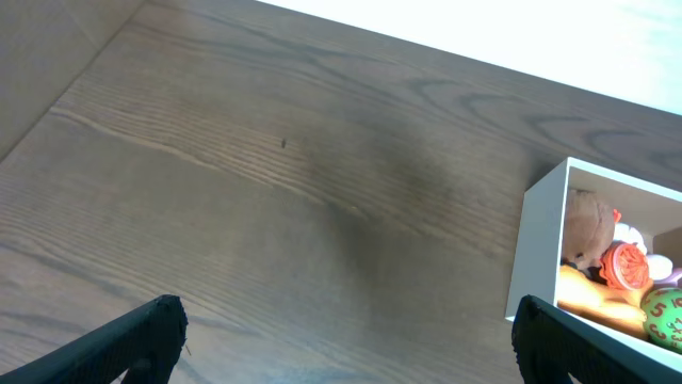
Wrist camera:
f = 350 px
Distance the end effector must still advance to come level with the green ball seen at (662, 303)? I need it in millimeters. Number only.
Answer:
203
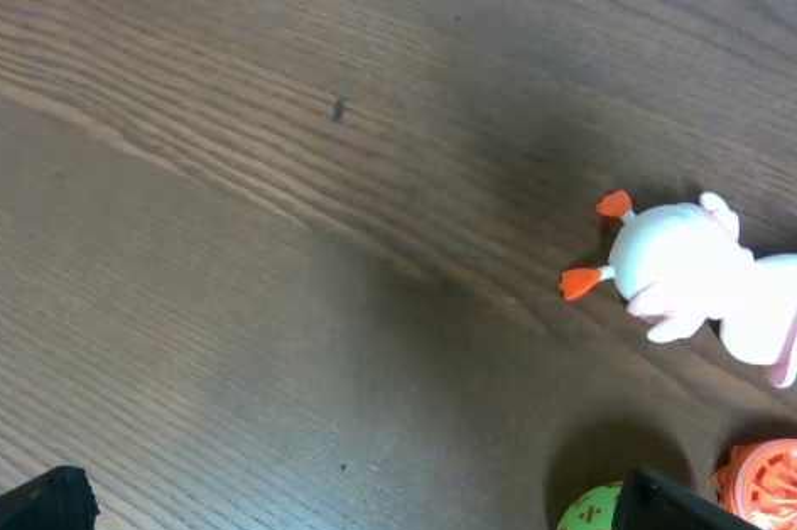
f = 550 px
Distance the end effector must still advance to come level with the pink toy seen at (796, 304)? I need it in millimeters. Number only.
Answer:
133
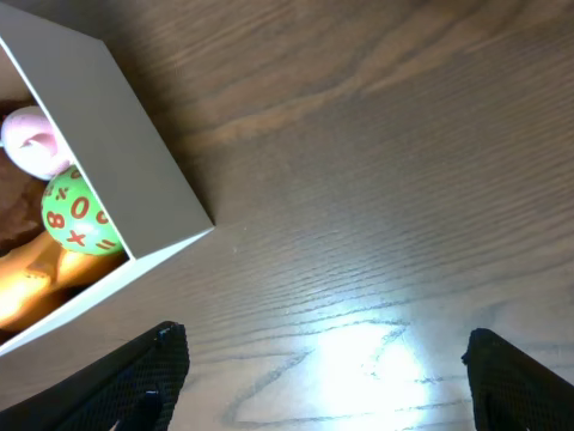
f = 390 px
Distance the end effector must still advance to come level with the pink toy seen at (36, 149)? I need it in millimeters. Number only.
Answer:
207
